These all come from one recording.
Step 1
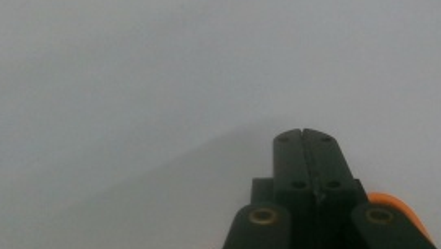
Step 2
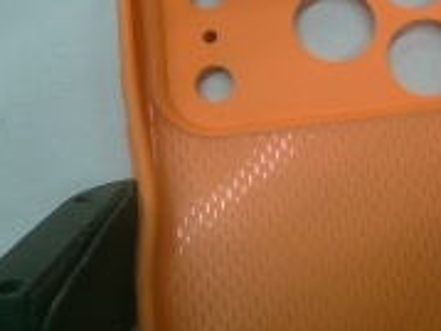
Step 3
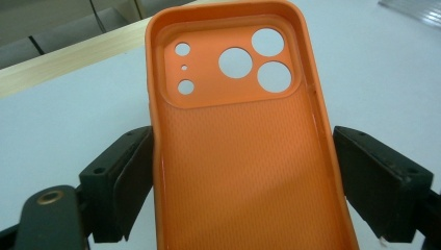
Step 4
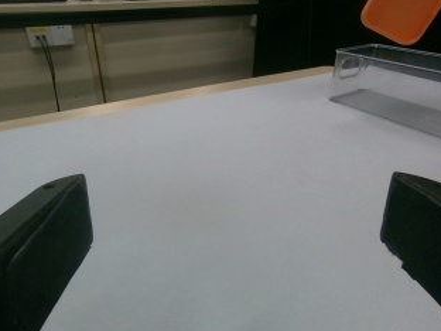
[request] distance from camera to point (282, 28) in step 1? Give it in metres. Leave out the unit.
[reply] 0.149
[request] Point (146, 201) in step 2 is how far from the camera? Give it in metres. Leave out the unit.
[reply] 0.089
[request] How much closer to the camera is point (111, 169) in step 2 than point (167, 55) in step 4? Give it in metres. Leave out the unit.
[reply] 1.484
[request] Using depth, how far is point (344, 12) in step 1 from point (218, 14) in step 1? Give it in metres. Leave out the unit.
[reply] 0.056
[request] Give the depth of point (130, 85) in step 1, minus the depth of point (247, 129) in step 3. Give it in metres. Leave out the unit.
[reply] 0.040
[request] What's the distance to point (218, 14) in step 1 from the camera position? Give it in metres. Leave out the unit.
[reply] 0.151
